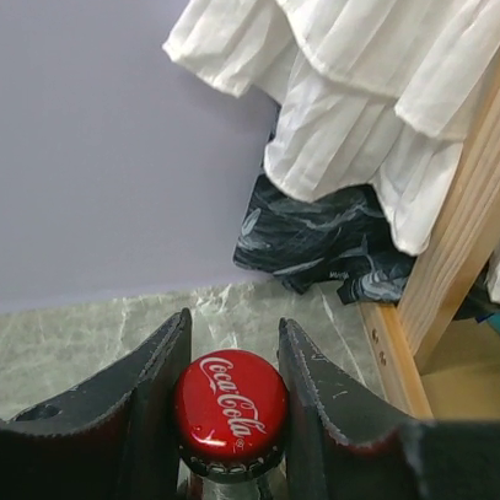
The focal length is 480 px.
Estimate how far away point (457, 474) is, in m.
0.031
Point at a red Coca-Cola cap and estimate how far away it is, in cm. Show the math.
Pixel: (231, 396)
Endpoints: (230, 349), (230, 476)
Span in the image = 476 - 349 = 127 px
Physical span ~ 2.8 cm
Depth = focal length * physical span / span in the image = 480 * 2.8 / 127 = 10.6 cm
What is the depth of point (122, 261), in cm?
45.4
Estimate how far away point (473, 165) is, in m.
0.269
